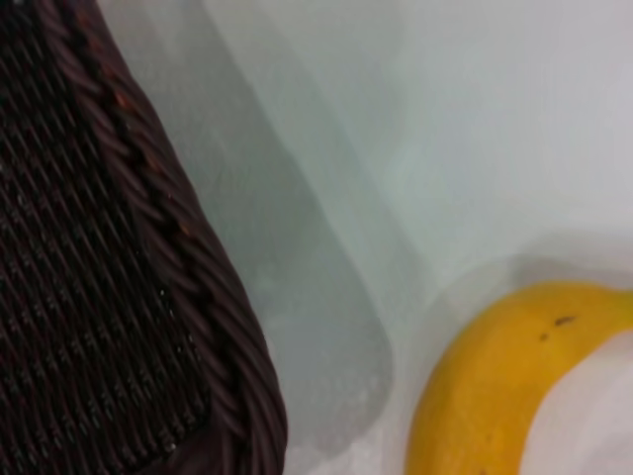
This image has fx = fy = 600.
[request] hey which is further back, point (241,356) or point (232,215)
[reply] point (232,215)
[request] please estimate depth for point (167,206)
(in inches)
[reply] 6.1 inches
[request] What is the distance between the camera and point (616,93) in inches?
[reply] 10.8 inches
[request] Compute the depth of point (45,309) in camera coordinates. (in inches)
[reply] 9.8 inches
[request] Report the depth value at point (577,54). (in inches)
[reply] 11.0 inches
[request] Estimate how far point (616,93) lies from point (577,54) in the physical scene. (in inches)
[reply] 1.0 inches
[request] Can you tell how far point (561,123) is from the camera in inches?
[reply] 10.6 inches
